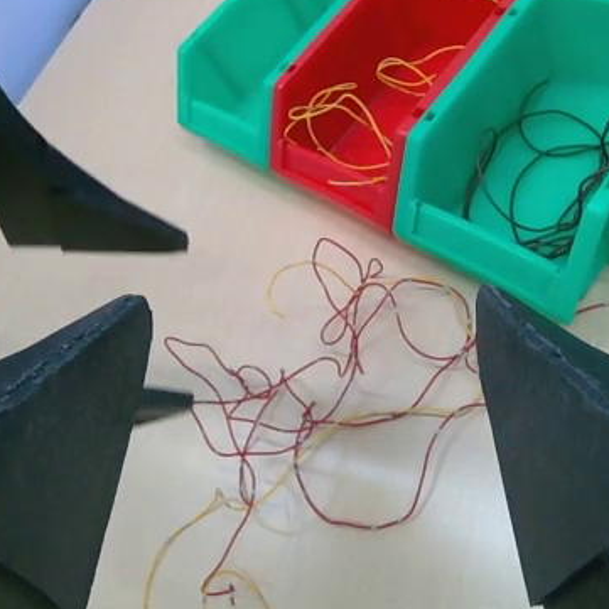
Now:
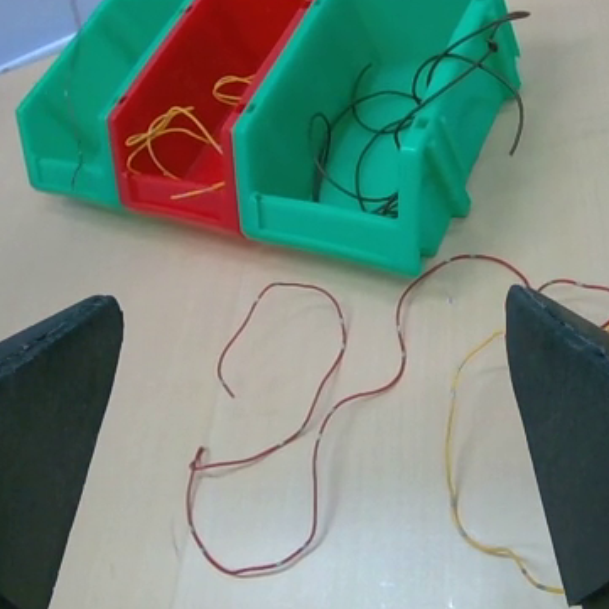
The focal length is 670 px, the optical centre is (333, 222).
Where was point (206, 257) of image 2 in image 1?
[345, 238]
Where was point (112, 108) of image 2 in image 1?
[279, 75]
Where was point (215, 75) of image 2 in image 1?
[381, 54]
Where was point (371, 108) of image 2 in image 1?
[538, 126]
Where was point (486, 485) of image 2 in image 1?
hidden
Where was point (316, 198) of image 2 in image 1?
[467, 207]
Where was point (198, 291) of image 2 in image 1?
[333, 271]
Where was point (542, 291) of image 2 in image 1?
out of view
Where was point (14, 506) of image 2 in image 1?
on the gripper
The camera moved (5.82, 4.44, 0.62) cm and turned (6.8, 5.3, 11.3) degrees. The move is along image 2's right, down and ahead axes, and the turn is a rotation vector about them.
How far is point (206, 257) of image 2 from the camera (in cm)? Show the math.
Match in image 1: (345, 238)
Lens distortion: small
Corrected for the turn = (345, 238) rotated by (-6.8, -5.3, -11.3) degrees = (294, 321)
Shift in x = 294 − 206 = 88 px
Pixels from centre = 294 − 333 = -39 px
Depth = (focal length × move right − pixels from centre × move ahead) / shift = (670 × 5.82 − (-39) × 0.62) / 88 = (3899.4 − (-24.18)) / 88 = 3923.58 / 88 = 44.6 cm
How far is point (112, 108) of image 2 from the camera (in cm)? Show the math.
Match in image 1: (279, 75)
Lens distortion: small
Corrected for the turn = (279, 75) rotated by (-6.8, -5.3, -11.3) degrees = (198, 174)
Shift in x = 198 − 112 = 86 px
Pixels from centre = 198 − 333 = -135 px
Depth = (focal length × move right − pixels from centre × move ahead) / shift = (670 × 5.82 − (-135) × 0.62) / 86 = (3899.4 − (-83.7)) / 86 = 3983.1 / 86 = 46.3 cm
